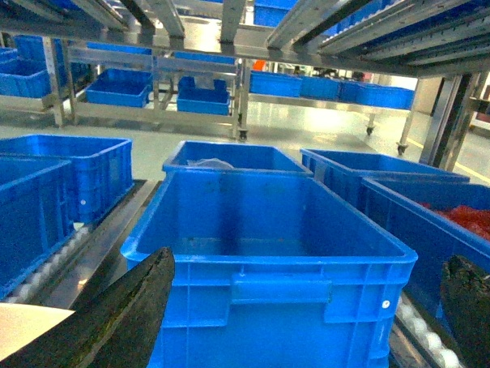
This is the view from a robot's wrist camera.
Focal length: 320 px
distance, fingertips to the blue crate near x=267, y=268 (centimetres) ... 24
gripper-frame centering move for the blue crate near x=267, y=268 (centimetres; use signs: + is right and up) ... -1, -16
